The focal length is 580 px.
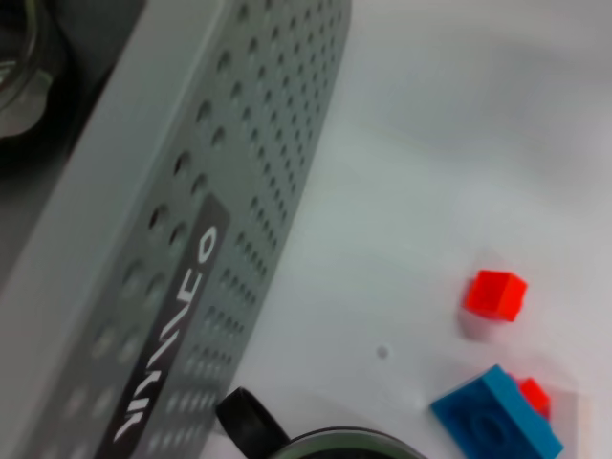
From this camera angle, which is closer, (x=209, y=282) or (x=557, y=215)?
(x=209, y=282)

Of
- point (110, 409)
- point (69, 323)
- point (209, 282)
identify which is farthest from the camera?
point (209, 282)

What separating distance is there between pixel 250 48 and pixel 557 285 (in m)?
0.160

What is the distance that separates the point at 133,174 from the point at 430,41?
0.692 ft

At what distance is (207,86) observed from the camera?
0.100m

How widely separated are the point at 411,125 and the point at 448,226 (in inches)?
1.81

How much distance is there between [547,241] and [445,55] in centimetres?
9.0

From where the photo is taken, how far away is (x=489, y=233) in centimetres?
23.0

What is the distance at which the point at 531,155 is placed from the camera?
23.7 centimetres

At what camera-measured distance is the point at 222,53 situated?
0.102 m

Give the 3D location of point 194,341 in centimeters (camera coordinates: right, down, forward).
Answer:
(-2.6, 2.6, 14.2)

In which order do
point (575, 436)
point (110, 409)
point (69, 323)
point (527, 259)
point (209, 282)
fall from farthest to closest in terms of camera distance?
point (527, 259) → point (575, 436) → point (209, 282) → point (110, 409) → point (69, 323)

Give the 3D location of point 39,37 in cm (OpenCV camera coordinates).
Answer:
(-9.2, -6.9, 20.7)

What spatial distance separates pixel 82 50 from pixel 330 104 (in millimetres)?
111

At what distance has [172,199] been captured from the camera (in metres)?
0.100

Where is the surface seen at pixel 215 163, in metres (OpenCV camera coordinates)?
(-0.017, -0.014, 0.116)

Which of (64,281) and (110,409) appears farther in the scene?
(110,409)

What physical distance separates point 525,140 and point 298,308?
115 millimetres

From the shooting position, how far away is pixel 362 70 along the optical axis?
0.254 metres

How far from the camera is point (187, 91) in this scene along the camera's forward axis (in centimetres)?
7.8

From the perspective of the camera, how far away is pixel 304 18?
15.3cm

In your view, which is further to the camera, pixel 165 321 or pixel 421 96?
pixel 421 96

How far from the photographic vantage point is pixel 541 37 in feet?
0.824
